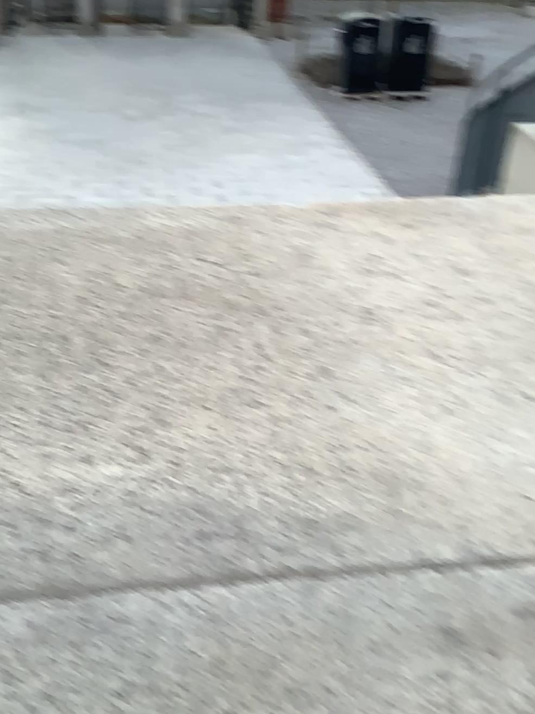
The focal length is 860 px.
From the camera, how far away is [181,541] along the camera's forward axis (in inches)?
80.6

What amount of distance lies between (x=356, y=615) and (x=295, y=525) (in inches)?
12.0

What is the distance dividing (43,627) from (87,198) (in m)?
2.55

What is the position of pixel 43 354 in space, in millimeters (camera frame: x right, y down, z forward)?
(-728, -9, 2772)

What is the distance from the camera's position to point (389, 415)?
255 cm

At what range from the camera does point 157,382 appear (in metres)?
2.66

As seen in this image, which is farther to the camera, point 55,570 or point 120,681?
point 55,570

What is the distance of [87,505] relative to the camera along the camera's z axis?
7.02ft

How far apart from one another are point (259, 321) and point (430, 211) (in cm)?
136

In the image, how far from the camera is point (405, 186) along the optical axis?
4432 mm

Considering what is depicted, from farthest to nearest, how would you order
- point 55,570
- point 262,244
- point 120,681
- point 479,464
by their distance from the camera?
point 262,244 → point 479,464 → point 55,570 → point 120,681

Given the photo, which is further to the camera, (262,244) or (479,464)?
(262,244)

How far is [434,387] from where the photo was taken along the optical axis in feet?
8.86

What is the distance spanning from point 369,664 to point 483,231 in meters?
2.49

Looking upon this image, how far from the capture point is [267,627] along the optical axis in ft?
6.02

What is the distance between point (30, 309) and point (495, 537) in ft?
5.84

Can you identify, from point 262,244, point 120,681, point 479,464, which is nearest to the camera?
point 120,681

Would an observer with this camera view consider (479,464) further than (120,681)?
Yes

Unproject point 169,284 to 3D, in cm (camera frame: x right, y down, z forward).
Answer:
(-37, -27, 327)

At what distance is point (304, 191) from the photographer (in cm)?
413

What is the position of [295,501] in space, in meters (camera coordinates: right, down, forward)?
(0.07, 0.37, 2.19)

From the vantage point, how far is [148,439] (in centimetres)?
239

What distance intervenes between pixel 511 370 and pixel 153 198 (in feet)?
6.41
